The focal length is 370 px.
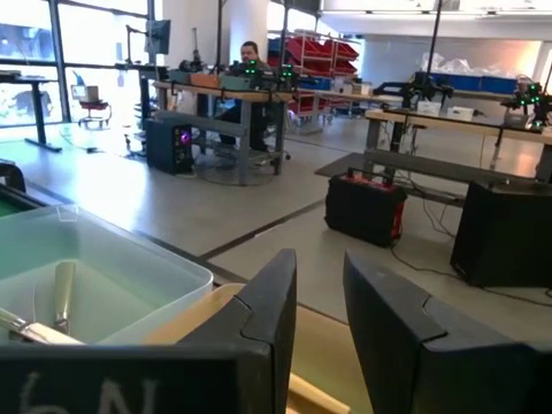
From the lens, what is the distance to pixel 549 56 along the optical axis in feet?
13.80

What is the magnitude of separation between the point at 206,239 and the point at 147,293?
7.101 ft

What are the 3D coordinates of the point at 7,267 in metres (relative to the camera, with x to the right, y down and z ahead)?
(-0.289, 0.065, 0.410)

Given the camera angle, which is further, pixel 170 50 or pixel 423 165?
pixel 170 50

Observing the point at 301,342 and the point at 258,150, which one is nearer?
the point at 301,342

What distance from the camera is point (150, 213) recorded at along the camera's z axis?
113.89 inches

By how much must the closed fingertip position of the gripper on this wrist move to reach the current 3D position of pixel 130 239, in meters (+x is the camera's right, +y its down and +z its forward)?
(-0.166, 0.016, 0.288)

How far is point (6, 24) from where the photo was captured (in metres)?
4.37

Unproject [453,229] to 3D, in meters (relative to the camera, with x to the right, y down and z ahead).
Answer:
(1.423, 0.179, 2.931)

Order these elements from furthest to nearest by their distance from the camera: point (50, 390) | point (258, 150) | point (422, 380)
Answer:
point (258, 150) > point (422, 380) > point (50, 390)

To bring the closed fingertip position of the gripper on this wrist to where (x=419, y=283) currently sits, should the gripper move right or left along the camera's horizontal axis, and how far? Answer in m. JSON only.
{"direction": "right", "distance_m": 0.828}

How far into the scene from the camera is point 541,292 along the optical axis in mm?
2152

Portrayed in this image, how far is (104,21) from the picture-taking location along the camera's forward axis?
16.134 feet

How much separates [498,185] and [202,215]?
2020 mm

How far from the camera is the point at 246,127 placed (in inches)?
140.45

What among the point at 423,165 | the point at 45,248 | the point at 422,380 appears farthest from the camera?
the point at 423,165

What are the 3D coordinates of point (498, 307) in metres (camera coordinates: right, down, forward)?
(1.217, 0.550, 1.983)

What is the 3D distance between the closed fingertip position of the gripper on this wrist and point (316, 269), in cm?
217.6

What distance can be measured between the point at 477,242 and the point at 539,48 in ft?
11.68

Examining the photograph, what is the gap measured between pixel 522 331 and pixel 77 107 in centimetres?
547.6

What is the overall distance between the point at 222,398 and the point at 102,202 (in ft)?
10.83

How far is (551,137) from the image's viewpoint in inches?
82.30

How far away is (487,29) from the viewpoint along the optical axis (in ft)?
14.68

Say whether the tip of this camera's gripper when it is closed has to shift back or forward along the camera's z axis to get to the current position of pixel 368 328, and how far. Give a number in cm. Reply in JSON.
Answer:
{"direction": "back", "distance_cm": 2.4}

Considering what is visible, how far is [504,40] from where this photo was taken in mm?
4378

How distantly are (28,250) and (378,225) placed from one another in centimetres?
234.4

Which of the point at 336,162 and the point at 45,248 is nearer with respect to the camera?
the point at 45,248
